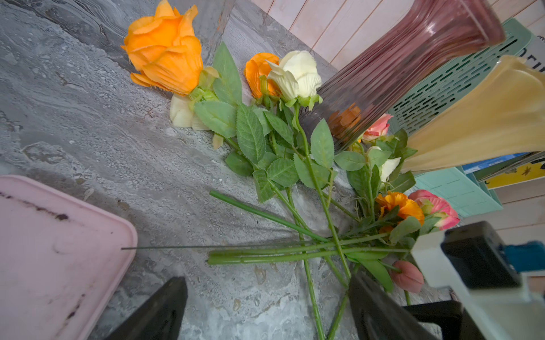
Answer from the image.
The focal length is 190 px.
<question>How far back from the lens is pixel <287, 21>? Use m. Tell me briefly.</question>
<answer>In this image, the depth of pixel <287, 21> is roughly 0.456 meters.</answer>
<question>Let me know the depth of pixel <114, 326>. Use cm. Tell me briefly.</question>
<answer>Along the camera's viewing axis, pixel <114, 326> is 12.7 centimeters out.</answer>
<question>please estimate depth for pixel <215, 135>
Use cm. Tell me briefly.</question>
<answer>Pixel <215, 135> is at a depth of 20.4 centimeters.</answer>
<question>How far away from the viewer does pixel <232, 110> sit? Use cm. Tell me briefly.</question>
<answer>Measured from the camera, pixel <232, 110> is 19.4 centimeters away.</answer>
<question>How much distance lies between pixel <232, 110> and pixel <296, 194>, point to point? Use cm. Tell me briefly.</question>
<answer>The actual distance between pixel <232, 110> and pixel <296, 194> is close to 13.2 centimeters.</answer>
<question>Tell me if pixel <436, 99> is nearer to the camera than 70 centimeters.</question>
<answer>yes</answer>
